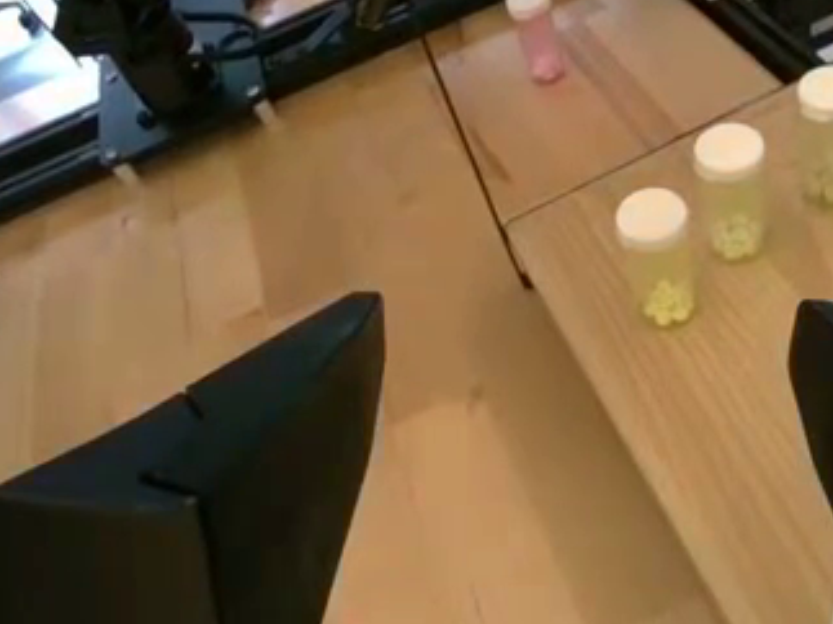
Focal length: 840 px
Can you tell me whether moving the gripper 9 cm forward would leave its fingertips short of the white cap at <653, 215>? True or false?
=> True.
Should the white cap at <653, 215> go left or right if it is to be horizontally centred in this photo?
=> Left.
